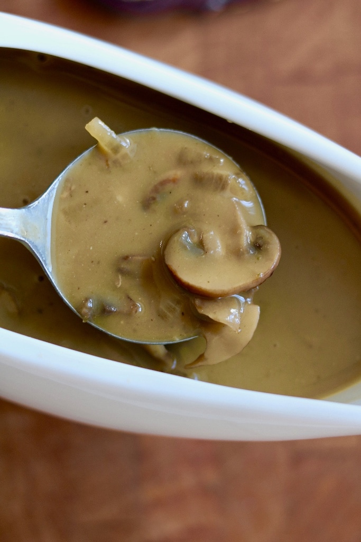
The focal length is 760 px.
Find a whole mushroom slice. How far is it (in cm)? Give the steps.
Position in the image: (224, 267)
Endpoints: (168, 268), (279, 255)
Span in the image = √((279 − 168)² + (268 − 255)²) = 112 px
True span ≈ 2.6 cm
Distance = focal length × true span ÷ span in the image = 760 × 2.6 ÷ 112 = 17.6 cm
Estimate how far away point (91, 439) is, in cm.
20.9
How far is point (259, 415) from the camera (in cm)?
16.2
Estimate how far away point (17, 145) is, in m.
0.192
